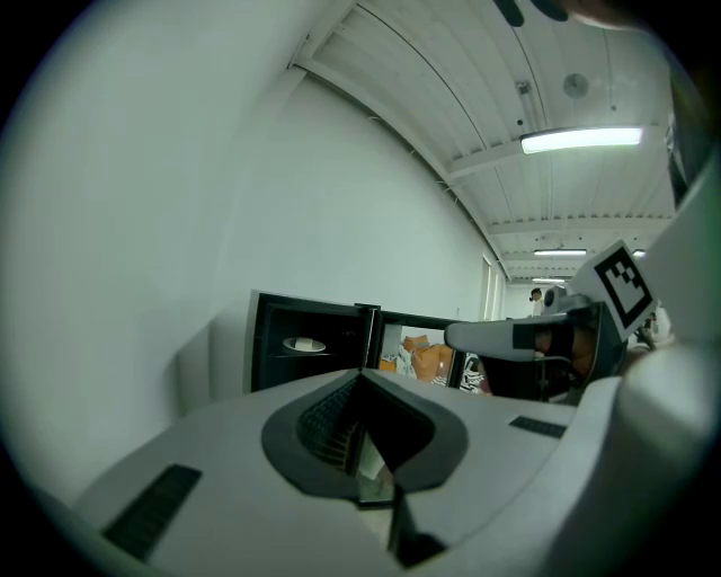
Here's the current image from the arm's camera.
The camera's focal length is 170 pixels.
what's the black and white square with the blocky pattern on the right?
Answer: a fiducial marker tag
Let me check the distance from the surface at x=433, y=193 to the surface at x=454, y=152.
Answer: about 0.58 meters
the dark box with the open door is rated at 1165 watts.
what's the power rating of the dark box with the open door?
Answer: it's rated at 1165 watts.
Find the distance between the white dish @ x=304, y=343 and the surface at x=255, y=196.
Answer: about 0.77 meters
Could you work out the distance between the surface at x=489, y=286 and the surface at x=506, y=309?
Answer: about 2.13 meters
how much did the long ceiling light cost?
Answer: can't tell from the photo
How far into the scene is the surface at x=489, y=286, counting from the camera?
Answer: about 3.47 meters
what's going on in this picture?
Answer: it's a fisheye view from a gripper in a white-walled room, with an open dark microwave-like box holding a plate and another gripper with a black and white marker off to the right.
